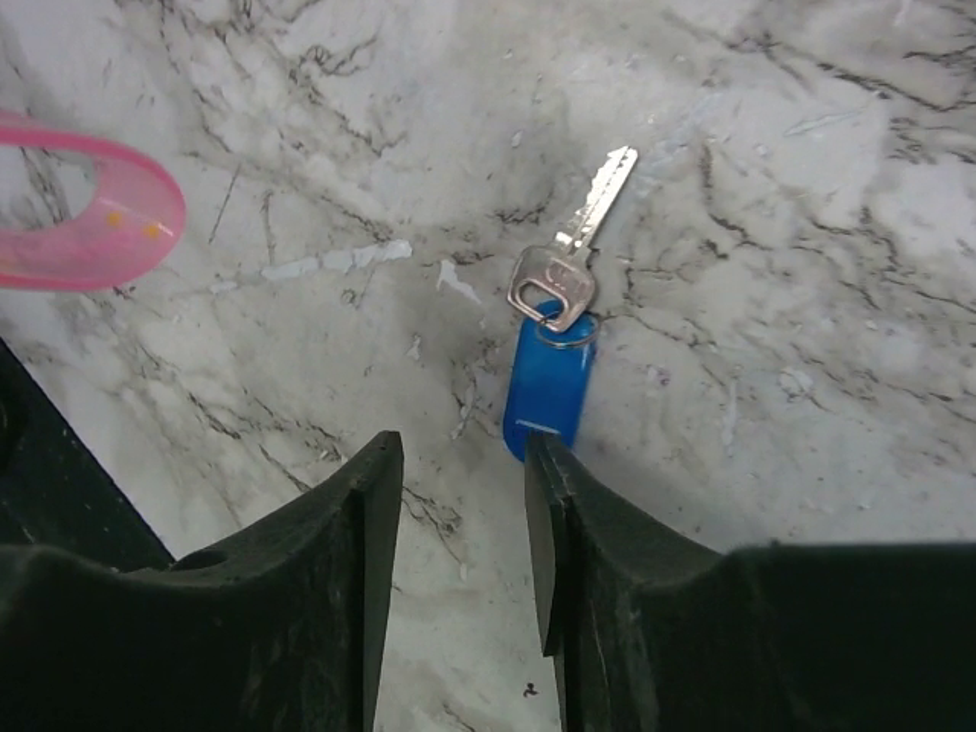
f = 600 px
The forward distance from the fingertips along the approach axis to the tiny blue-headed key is 1.1in.
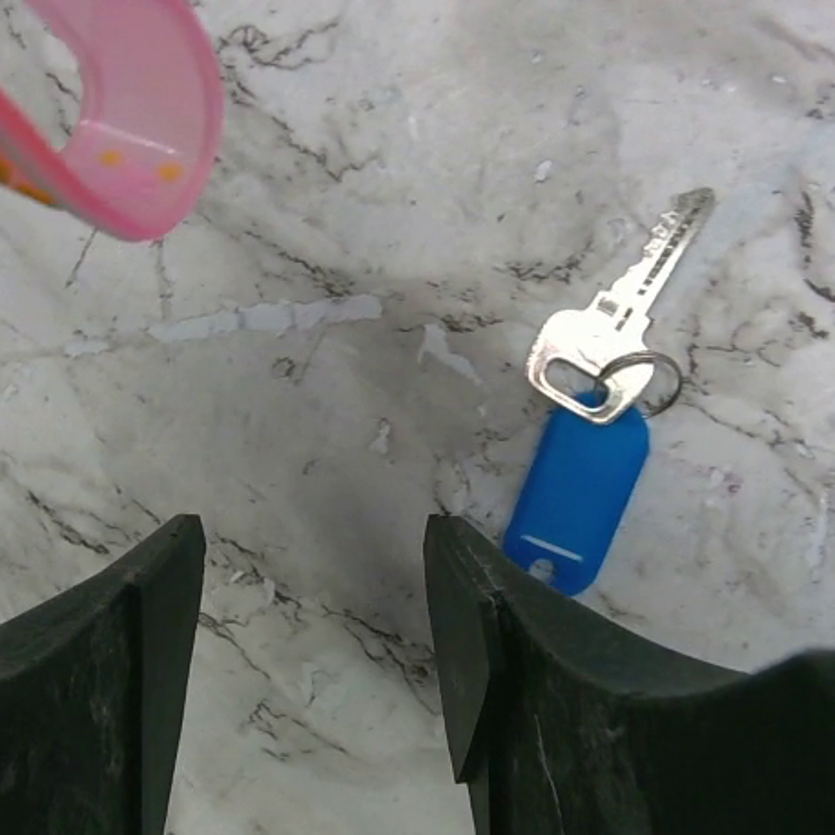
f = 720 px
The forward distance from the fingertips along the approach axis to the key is 1.4in.
